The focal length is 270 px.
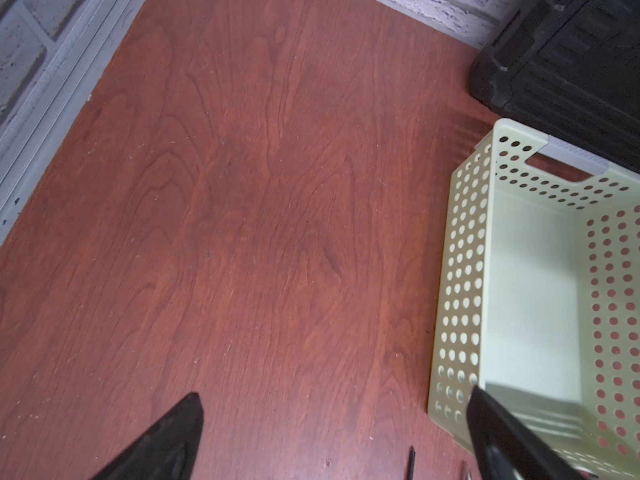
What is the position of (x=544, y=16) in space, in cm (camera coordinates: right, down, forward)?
(23.4, -21.8, 26.6)

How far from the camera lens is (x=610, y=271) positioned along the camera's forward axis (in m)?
0.288

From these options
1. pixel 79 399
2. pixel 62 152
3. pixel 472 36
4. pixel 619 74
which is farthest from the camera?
pixel 472 36

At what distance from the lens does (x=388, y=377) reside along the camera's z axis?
0.863 ft

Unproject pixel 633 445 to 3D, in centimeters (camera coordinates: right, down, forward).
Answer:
(29.9, 18.3, 23.1)

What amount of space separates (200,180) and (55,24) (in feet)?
0.714

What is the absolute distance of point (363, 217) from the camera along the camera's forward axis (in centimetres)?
30.1

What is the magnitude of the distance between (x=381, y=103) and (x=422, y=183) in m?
0.112

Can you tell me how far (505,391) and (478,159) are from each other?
9.29 inches

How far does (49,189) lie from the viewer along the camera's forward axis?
0.263m

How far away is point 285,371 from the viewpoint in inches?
9.94

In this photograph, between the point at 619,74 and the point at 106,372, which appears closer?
the point at 106,372

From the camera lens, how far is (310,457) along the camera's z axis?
23.8 centimetres

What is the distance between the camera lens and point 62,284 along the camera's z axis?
245 millimetres

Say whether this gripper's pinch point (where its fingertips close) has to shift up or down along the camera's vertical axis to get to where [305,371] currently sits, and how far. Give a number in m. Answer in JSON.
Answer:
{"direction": "down", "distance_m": 0.065}

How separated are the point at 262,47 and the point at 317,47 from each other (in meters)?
0.070

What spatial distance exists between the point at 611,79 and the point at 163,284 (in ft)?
1.792

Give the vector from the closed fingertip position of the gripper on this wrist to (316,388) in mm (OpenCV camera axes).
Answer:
(-10, 79, 158)

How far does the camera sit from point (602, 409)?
261mm

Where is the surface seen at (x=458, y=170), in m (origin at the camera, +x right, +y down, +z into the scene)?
(0.168, -0.079, 0.313)

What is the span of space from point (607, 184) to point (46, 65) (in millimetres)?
623

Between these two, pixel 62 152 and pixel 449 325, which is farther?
pixel 62 152

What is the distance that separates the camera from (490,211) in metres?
0.231

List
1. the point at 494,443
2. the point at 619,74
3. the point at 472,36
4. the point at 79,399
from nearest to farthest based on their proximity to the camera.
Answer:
the point at 494,443
the point at 79,399
the point at 619,74
the point at 472,36

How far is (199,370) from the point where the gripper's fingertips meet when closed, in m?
0.194

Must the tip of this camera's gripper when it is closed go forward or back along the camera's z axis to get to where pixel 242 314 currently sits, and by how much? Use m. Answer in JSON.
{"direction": "forward", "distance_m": 0.164}

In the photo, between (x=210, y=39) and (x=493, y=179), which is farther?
(x=210, y=39)
